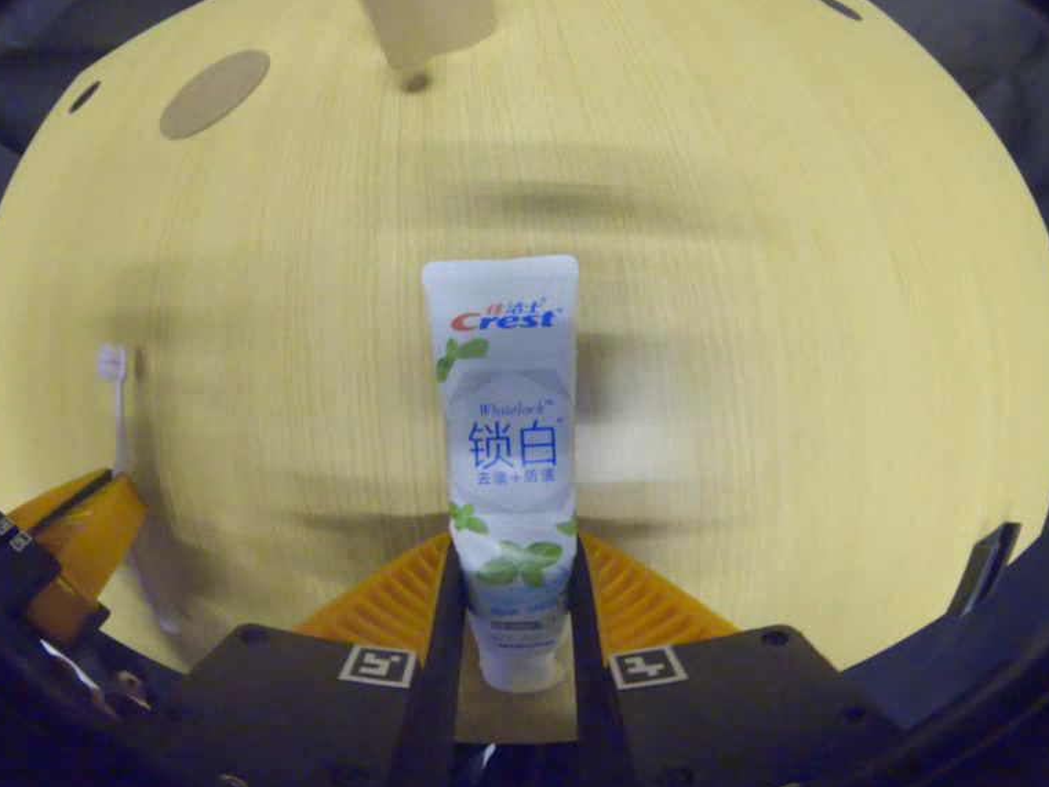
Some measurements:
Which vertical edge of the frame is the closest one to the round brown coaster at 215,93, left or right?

Left.

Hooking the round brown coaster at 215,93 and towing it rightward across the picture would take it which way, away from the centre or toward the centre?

Toward the centre.

